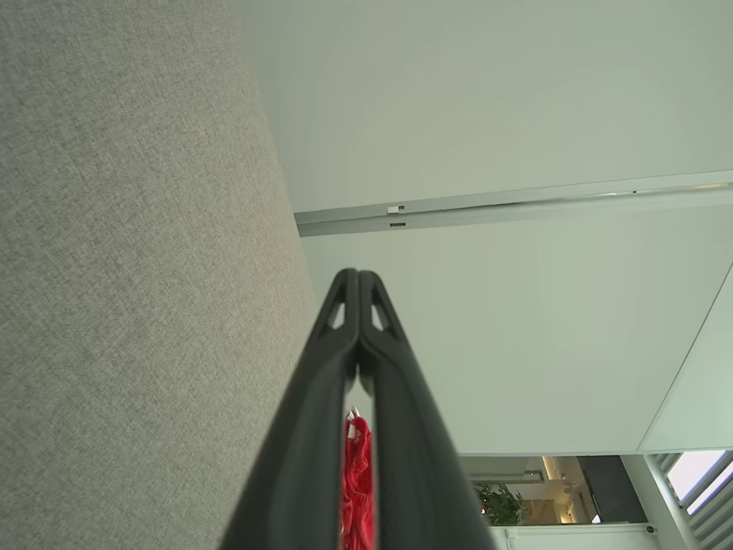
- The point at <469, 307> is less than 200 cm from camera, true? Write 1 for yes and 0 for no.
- 1
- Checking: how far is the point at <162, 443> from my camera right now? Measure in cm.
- I'd estimate 17.8 cm.
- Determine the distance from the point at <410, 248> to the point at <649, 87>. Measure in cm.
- About 46.7 cm, straight-line.
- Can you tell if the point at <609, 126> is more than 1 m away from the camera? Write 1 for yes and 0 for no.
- 0
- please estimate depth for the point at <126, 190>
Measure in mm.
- It's about 159 mm away.
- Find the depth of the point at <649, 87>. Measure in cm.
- Close to 56.7 cm.
